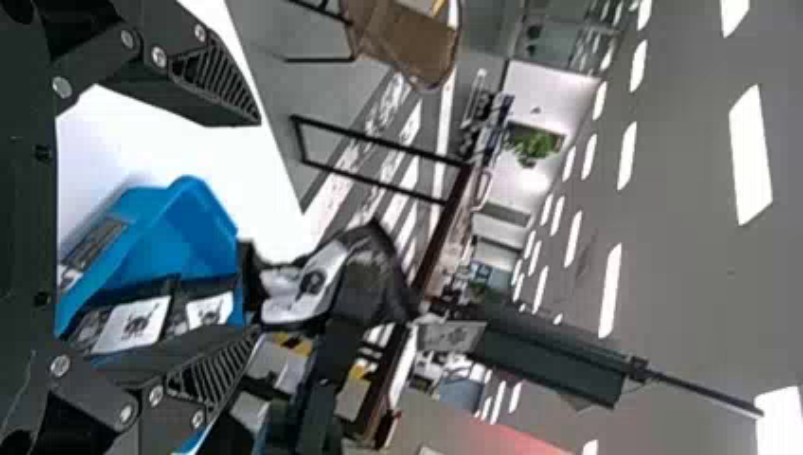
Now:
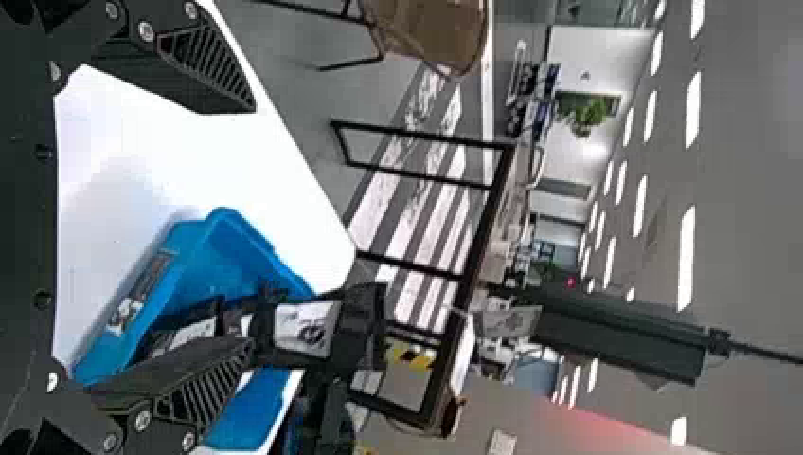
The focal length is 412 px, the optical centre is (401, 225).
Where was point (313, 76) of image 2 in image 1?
[280, 67]
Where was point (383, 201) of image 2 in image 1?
[334, 205]
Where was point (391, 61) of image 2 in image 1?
[361, 64]
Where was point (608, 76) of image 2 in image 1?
[556, 114]
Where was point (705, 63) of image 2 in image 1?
[640, 115]
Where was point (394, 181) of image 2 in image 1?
[348, 185]
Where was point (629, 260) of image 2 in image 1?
[559, 288]
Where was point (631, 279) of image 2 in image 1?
[559, 306]
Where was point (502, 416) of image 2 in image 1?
[433, 429]
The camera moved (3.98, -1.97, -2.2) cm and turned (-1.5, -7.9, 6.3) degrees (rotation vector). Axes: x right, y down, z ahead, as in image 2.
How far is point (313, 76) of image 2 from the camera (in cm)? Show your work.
In image 1: (280, 67)
Lens distortion: small
Without the rotation = (280, 67) rotated by (1.5, 7.9, -6.3) degrees = (322, 71)
Disparity in x = 322 − 313 = 9 px, too small to triangulate
Depth ≈ 193.1 cm
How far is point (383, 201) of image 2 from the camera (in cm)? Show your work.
In image 1: (334, 205)
Lens distortion: small
Without the rotation = (334, 205) rotated by (1.5, 7.9, -6.3) degrees = (389, 199)
Disparity in x = 389 − 383 = 6 px, too small to triangulate
Depth ≈ 298.2 cm
